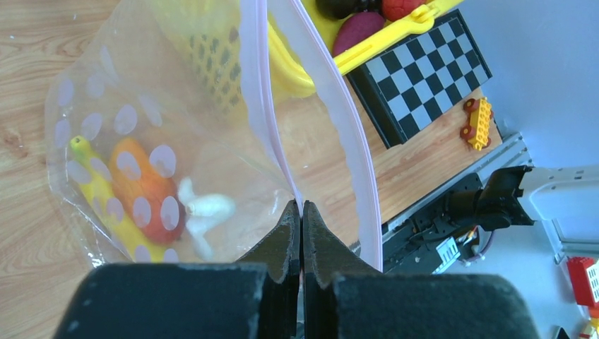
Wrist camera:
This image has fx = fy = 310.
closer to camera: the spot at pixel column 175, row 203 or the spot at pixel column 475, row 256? the spot at pixel column 175, row 203
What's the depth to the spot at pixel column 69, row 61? 34.1 cm
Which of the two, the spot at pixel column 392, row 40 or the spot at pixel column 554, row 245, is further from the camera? the spot at pixel column 554, row 245
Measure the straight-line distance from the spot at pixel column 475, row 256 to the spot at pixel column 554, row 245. 29.2 cm
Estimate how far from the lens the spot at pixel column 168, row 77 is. 35.3 cm
